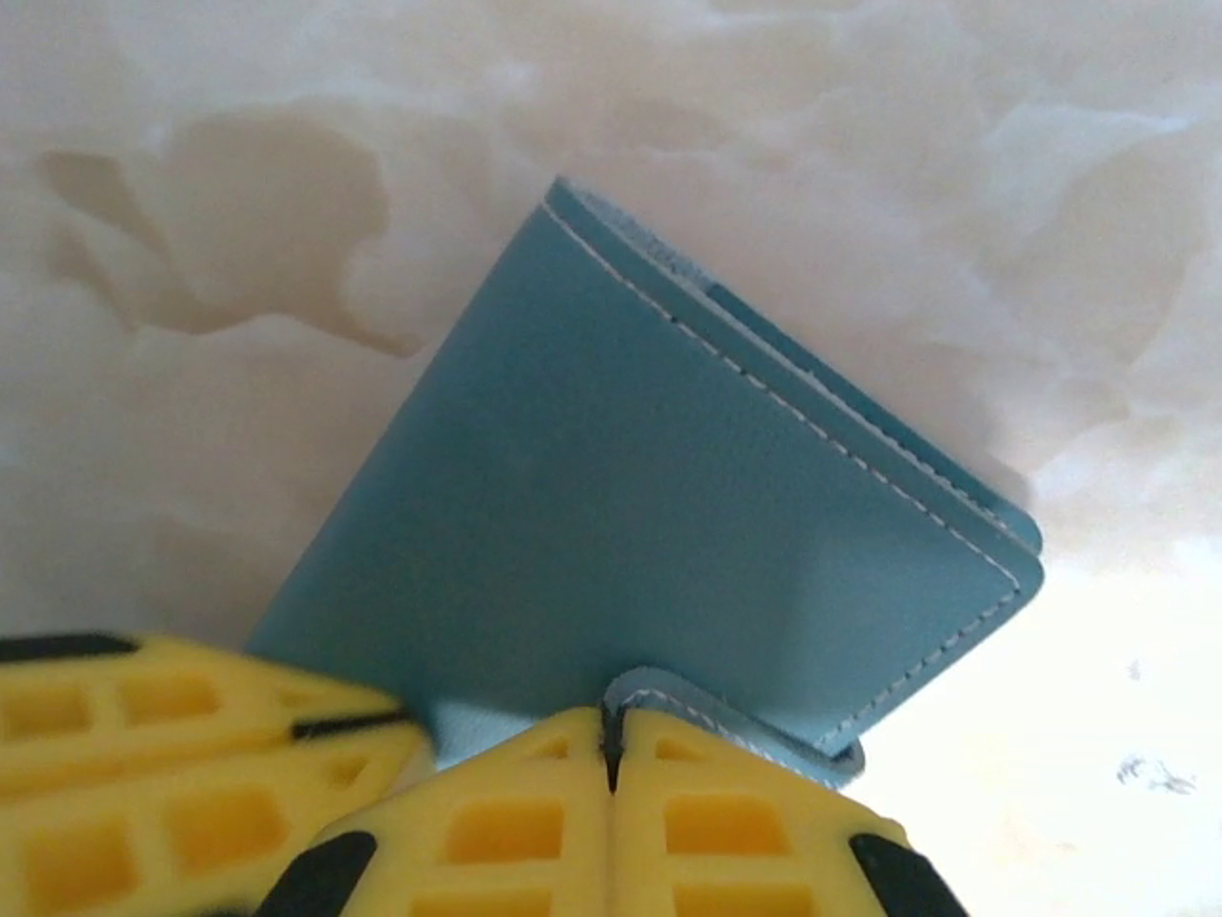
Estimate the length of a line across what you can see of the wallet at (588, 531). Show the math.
Physical span ≈ 7.2 cm
Opposite edges: (401, 407), (875, 722)
Span in the image = √((875 − 401)² + (722 − 407)²) = 569 px
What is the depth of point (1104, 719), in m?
0.120
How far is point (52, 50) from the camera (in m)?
0.082
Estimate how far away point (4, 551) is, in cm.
10.9
